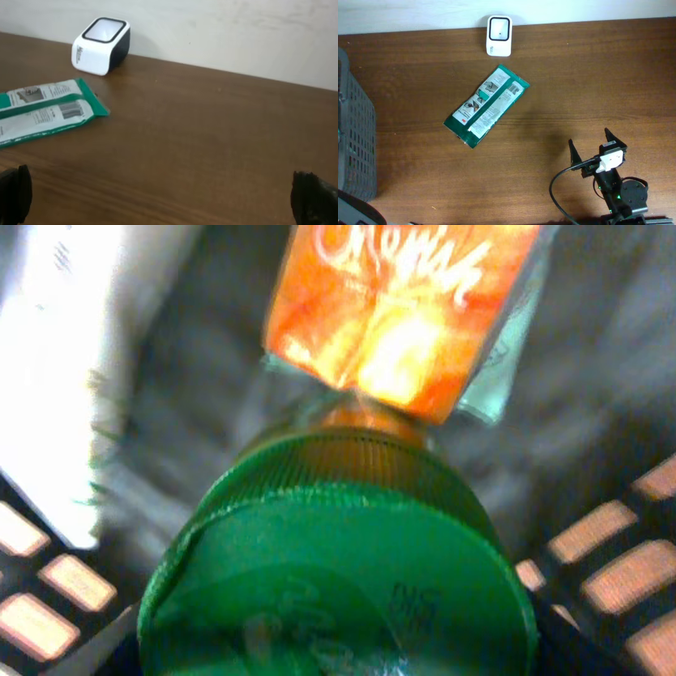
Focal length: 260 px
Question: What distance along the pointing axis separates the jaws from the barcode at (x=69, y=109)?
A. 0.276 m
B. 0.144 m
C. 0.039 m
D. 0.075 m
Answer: A. 0.276 m

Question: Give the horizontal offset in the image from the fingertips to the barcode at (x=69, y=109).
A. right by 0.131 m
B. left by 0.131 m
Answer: B. left by 0.131 m

